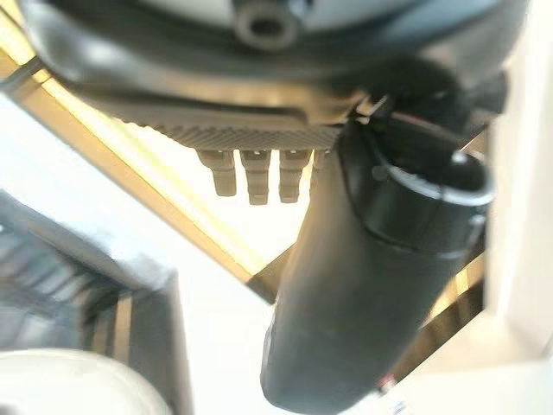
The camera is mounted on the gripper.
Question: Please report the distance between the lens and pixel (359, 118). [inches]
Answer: 2.2 in

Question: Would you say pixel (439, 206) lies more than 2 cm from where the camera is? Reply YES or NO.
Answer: YES

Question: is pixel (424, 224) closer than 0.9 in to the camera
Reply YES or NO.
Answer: NO

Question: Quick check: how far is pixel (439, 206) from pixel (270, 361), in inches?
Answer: 2.8 in

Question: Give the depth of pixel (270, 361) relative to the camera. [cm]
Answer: 8.7 cm

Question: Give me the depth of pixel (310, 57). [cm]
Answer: 4.4 cm

